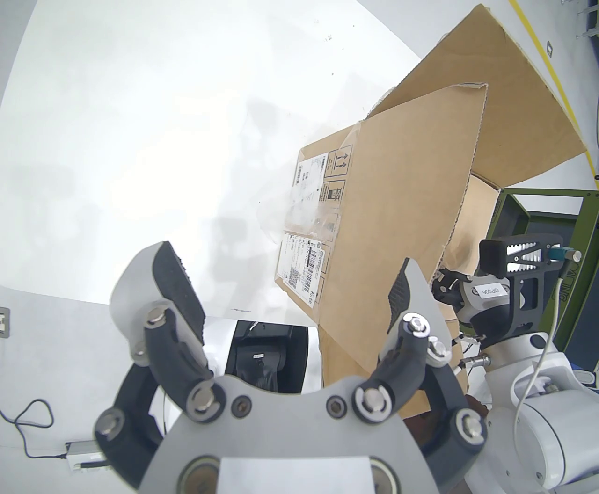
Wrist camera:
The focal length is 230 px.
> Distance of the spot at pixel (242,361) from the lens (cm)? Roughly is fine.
82 cm
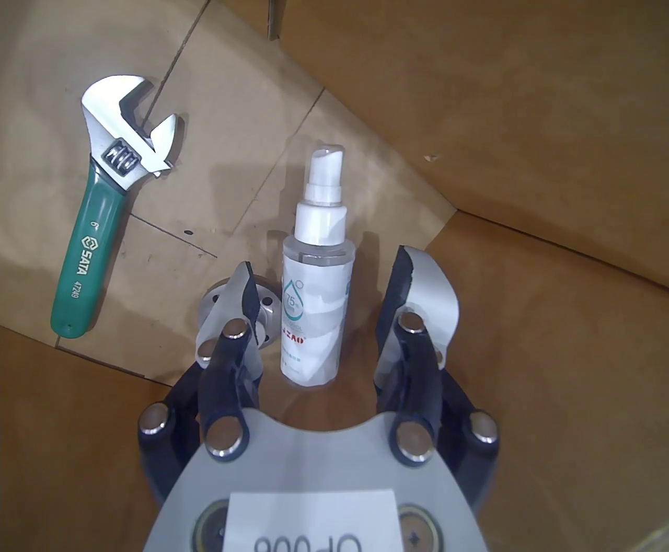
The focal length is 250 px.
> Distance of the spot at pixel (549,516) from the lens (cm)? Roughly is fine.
7 cm
